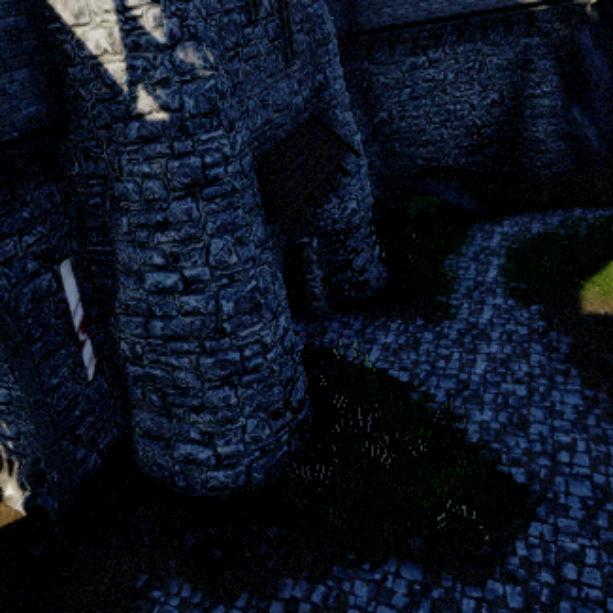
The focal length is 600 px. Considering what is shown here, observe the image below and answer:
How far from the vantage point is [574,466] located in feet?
47.0

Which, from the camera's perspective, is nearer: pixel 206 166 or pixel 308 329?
pixel 206 166

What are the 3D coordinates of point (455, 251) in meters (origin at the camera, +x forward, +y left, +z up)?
(23.58, -5.35, 2.19)

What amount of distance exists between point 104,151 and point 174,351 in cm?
447

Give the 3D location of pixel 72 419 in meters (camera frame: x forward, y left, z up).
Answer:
(13.88, 5.44, -2.58)

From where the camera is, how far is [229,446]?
45.3ft

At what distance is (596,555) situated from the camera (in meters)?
12.6

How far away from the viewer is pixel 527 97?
26.9m

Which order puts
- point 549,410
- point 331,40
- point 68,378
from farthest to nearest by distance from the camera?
point 331,40 → point 549,410 → point 68,378

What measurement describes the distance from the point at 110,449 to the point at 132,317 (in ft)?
14.3

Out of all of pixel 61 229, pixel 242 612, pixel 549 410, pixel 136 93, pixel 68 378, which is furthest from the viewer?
pixel 549 410

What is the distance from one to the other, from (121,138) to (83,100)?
3.87 feet

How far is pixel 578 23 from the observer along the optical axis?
85.7ft

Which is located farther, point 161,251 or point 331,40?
point 331,40

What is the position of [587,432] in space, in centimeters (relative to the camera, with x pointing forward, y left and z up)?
(1507, -595, -257)

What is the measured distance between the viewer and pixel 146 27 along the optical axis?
400 inches

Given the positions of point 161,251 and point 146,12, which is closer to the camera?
point 146,12

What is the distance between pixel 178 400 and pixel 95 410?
262 cm

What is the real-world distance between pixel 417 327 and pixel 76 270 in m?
10.4

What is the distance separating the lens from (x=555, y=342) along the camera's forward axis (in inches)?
715

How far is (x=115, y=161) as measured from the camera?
11.9 m

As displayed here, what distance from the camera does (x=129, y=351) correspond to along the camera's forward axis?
44.1ft

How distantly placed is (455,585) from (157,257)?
7973mm
